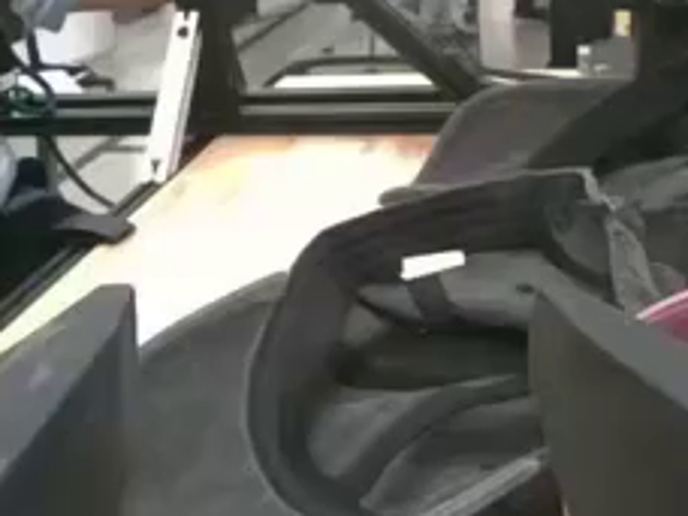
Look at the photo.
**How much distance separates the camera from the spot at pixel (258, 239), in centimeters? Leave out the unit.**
62.1

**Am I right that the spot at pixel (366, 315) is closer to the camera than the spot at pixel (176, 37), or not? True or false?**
true

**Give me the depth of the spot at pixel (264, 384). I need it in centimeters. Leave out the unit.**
41.4

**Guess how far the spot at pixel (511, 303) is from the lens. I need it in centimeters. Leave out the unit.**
45.3

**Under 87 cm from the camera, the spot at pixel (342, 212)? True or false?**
true

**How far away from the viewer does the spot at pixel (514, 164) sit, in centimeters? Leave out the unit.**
64.6

